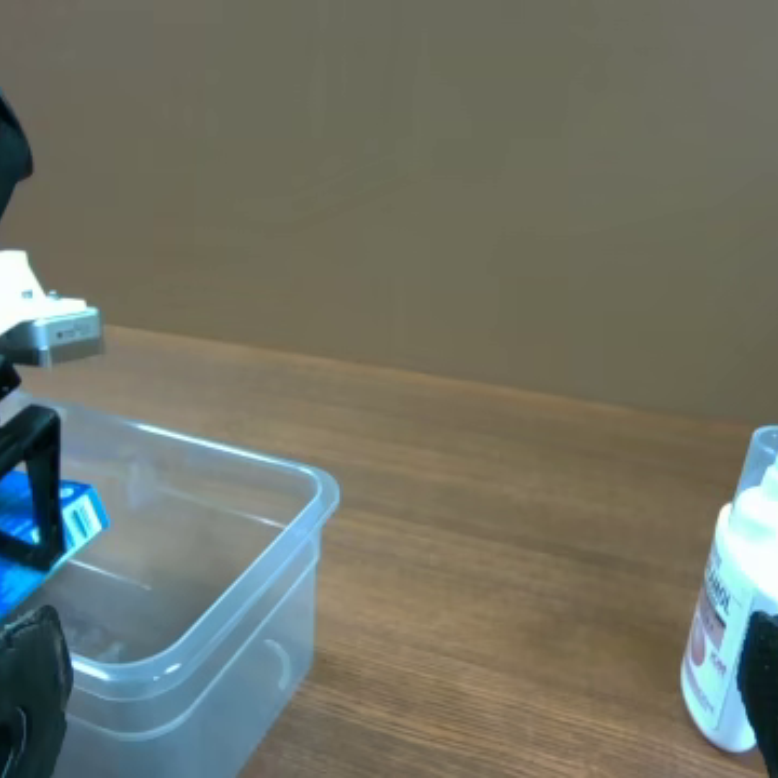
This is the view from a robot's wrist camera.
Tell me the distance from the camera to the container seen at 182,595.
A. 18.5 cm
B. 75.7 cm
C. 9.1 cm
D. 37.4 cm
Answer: D.
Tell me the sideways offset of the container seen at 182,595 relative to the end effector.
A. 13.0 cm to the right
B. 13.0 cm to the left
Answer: B.
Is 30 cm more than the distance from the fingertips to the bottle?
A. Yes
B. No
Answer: A.
